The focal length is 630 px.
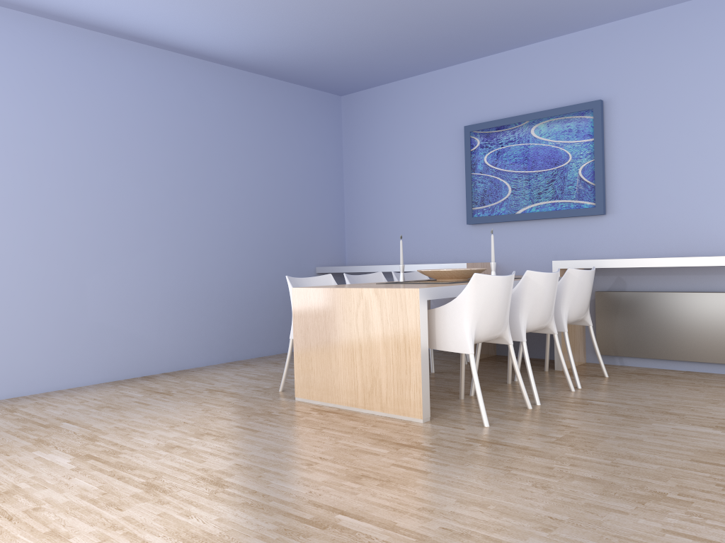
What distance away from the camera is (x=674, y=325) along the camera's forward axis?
4600mm

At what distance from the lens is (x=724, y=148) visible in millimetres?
4423

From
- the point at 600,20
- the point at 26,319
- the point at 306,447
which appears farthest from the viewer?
the point at 600,20

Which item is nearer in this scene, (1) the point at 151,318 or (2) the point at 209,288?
(1) the point at 151,318

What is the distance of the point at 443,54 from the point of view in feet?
18.3

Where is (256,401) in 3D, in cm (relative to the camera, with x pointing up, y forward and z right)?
(-83, 400, -67)

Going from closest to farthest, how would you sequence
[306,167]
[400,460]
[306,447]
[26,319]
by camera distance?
1. [400,460]
2. [306,447]
3. [26,319]
4. [306,167]

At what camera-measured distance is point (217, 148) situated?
563 cm

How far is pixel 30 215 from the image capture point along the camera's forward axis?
4.43 m

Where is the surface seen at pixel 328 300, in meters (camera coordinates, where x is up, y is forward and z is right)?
(-0.18, 3.78, -0.20)

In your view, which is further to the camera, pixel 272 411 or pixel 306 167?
pixel 306 167

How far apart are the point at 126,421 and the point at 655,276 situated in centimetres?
384

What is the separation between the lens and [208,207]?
18.2 feet

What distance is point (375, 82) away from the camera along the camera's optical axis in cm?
636

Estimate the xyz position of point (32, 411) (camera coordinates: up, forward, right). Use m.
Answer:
(-0.87, 3.90, -2.05)

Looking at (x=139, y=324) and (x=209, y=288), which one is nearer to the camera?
(x=139, y=324)

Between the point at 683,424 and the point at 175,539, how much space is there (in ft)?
8.22

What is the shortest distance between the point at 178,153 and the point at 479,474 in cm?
393

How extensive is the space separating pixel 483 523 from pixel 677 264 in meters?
2.92

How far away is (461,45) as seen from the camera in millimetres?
5351

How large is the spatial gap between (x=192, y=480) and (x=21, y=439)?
1283 mm

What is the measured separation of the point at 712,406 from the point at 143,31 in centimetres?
467

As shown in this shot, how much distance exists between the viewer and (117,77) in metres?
4.93
